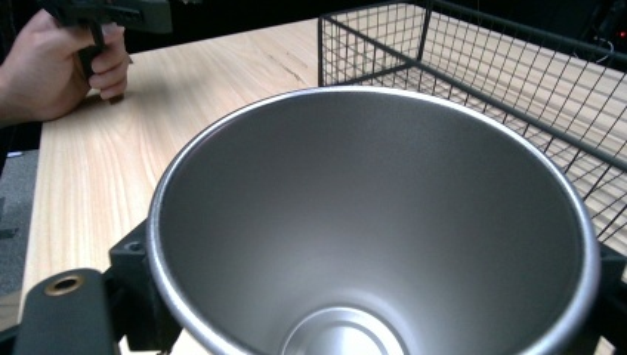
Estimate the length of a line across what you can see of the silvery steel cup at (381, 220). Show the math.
Physical size ≈ 7.7 cm
Edge pixels: (148, 220), (589, 220)
Size in the image = 589 - 148 = 441 px
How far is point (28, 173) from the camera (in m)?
1.283
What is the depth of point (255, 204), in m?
0.093
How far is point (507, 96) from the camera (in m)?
0.339
